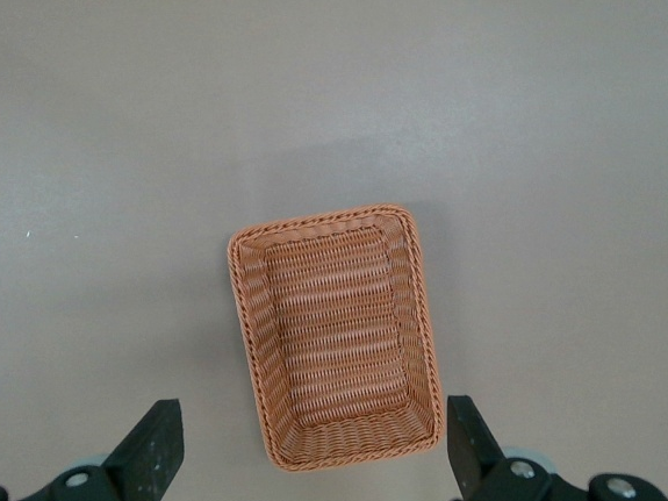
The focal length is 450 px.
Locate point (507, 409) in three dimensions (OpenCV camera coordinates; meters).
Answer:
(0.255, 0.234, 0.657)

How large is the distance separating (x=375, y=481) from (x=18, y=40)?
31.84 inches

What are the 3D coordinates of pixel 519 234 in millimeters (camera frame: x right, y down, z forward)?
(262, -23, 626)

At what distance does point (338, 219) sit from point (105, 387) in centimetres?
43.1

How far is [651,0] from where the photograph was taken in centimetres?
58.2

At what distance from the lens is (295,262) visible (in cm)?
63.7

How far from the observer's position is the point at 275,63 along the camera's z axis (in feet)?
2.000

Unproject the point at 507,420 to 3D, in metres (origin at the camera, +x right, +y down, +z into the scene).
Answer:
(0.256, 0.250, 0.659)

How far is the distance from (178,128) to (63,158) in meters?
0.170

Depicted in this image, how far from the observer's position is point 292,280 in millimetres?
641

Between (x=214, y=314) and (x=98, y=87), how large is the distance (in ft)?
1.163

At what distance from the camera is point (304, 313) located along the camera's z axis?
646 mm

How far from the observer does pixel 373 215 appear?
1.925 ft

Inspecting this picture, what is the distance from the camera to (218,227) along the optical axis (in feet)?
2.099

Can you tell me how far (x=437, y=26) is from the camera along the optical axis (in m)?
0.596

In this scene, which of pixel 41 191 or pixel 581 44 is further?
pixel 41 191

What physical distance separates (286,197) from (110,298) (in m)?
0.295

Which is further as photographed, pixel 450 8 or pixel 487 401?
pixel 487 401

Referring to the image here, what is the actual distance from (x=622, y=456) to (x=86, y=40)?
974 mm

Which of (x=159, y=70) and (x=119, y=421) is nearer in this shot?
(x=159, y=70)

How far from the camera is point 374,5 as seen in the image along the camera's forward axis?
0.596m
